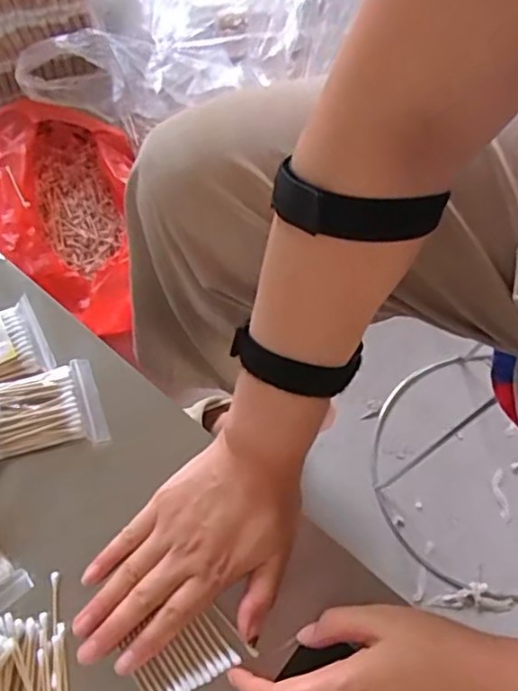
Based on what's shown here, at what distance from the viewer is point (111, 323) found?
901 mm

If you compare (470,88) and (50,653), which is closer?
(470,88)

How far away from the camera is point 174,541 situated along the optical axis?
0.405 meters

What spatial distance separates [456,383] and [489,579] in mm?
276

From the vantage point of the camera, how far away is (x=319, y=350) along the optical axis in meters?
0.363

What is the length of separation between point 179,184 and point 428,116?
209 mm

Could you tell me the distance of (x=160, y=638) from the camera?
387 millimetres

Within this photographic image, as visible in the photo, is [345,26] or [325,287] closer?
[325,287]

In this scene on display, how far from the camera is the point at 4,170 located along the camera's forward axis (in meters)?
0.920

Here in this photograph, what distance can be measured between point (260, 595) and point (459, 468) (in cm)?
59.1

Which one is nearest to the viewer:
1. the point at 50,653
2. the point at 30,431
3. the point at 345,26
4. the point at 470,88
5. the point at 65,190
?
the point at 470,88

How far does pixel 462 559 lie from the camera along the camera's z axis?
875 mm

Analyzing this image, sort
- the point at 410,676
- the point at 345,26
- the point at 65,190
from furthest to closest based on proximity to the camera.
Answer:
the point at 65,190 → the point at 345,26 → the point at 410,676

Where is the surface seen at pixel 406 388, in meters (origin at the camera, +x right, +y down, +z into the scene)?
(0.216, 0.068, 0.969)

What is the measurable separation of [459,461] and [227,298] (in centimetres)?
55.7

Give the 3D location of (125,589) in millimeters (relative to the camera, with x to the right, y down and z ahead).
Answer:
(-87, 159, 396)

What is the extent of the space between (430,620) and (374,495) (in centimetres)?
55.7

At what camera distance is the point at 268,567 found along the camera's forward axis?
0.405 meters

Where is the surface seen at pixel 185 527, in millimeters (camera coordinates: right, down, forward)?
(-48, 120, 407)

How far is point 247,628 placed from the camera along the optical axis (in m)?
0.395

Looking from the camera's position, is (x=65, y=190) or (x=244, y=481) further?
(x=65, y=190)

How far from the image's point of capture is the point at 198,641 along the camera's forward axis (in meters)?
0.403

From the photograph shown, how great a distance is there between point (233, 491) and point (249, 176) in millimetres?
210
